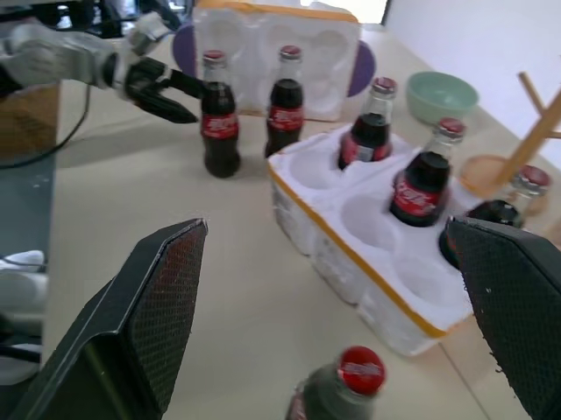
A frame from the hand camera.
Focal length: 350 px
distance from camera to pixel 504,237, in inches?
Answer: 3.0
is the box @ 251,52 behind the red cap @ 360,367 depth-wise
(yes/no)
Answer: Yes.
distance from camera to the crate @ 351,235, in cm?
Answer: 33.6
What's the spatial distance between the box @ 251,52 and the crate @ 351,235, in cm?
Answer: 35.0
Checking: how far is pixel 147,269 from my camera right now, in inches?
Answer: 2.6
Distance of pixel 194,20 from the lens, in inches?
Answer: 19.3
